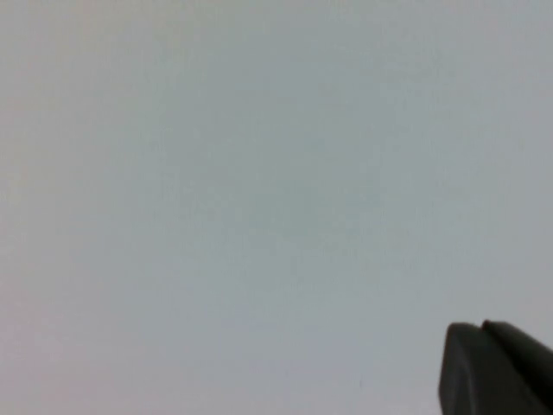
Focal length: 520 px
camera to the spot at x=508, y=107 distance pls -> approx. 49.0 centimeters
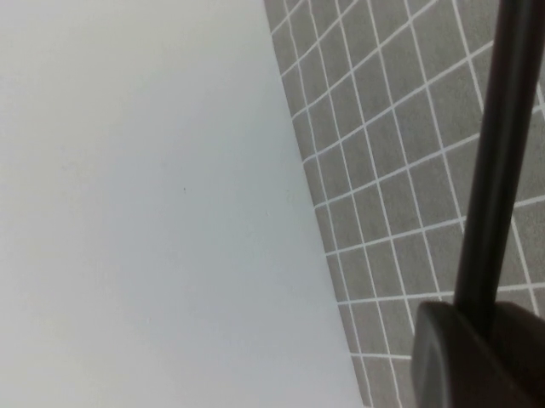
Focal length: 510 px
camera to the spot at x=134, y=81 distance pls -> approx. 53.2 centimeters
